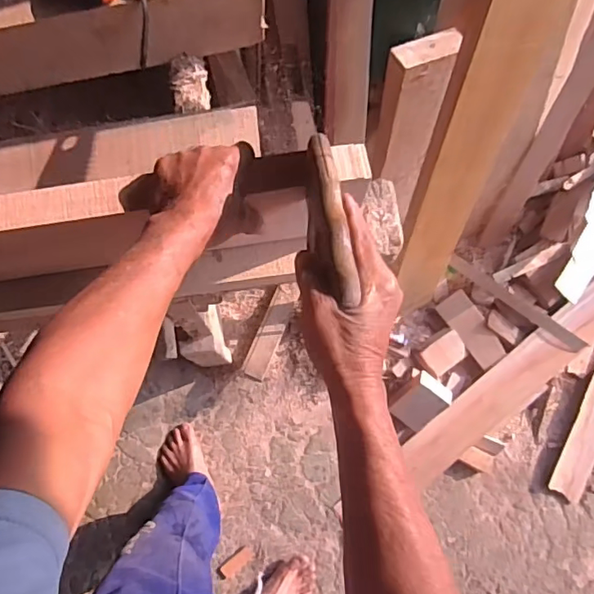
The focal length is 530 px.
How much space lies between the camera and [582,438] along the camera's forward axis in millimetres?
1363

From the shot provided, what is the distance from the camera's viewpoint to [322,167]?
1.504ft

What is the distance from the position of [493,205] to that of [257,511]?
0.923 meters

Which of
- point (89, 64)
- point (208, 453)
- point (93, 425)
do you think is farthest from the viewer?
point (208, 453)

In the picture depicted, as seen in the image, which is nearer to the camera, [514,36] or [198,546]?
[198,546]

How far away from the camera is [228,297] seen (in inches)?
52.46

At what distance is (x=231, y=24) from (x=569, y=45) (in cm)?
65.4

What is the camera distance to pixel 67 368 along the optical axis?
1.068ft

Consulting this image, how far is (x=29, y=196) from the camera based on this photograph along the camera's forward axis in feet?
1.706

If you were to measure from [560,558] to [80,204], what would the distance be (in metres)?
1.354

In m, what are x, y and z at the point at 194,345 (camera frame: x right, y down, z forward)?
(-0.210, 0.101, 1.053)

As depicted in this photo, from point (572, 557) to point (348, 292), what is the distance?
1.257 m

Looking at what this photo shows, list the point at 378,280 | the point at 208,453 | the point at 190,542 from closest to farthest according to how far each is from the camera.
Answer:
the point at 378,280 < the point at 190,542 < the point at 208,453

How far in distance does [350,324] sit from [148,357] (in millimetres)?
157

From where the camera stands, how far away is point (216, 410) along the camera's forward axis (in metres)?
1.307

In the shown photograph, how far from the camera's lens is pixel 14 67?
803mm

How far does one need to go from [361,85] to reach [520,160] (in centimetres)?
54.5

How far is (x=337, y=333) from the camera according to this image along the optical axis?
0.404 metres

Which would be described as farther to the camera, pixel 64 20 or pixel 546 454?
pixel 546 454

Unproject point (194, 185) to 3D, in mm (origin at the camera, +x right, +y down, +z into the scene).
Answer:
(-98, -101, 501)

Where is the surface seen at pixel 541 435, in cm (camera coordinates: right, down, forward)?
(59.6, 35.3, 136.2)

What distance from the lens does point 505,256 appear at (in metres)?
1.433
